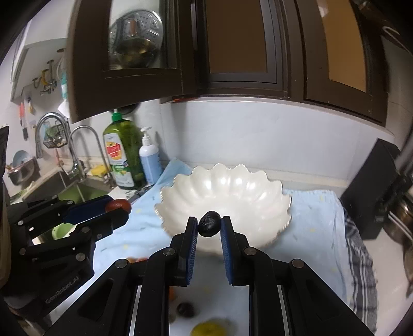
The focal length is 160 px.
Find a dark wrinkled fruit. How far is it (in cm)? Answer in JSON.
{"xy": [209, 223], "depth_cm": 11.7}
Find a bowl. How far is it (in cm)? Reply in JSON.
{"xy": [224, 188], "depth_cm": 43.2}
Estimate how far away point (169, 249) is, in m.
0.08
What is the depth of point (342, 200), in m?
0.34
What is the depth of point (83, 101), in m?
0.17
